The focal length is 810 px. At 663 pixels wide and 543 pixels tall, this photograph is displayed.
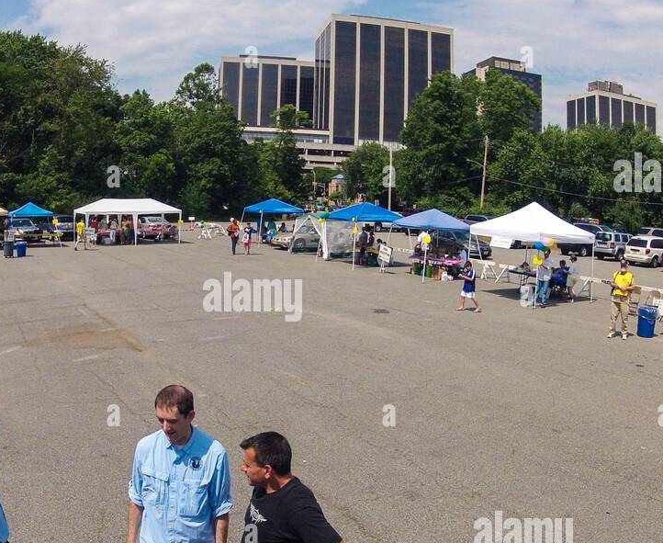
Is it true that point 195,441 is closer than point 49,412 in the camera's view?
Yes

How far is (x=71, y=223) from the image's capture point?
4971 centimetres

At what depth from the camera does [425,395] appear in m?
12.1

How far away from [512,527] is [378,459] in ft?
6.87

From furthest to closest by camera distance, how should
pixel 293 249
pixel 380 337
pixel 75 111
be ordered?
pixel 75 111 → pixel 293 249 → pixel 380 337

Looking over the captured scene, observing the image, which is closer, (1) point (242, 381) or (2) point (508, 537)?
(2) point (508, 537)

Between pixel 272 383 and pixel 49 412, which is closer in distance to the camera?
pixel 49 412

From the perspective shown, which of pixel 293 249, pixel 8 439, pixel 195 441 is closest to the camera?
pixel 195 441

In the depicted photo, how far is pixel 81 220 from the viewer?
47.6 metres

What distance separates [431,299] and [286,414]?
1369cm

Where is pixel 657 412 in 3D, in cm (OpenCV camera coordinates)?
(454, 201, 1171)

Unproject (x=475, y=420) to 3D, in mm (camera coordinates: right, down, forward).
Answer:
(1889, 1979, 10795)

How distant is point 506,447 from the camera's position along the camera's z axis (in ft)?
31.7

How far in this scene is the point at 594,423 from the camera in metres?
10.9

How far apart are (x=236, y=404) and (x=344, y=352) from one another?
4335 mm

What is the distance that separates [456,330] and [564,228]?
30.9 ft

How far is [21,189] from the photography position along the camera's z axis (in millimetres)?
60326

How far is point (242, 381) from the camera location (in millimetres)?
12309

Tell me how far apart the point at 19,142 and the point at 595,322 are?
54960mm

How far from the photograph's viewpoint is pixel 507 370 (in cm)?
1402

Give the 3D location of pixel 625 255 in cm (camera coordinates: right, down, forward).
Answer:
(1376, -64, 3980)

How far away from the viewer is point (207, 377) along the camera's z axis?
41.1 feet

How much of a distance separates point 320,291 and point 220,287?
9.78 feet
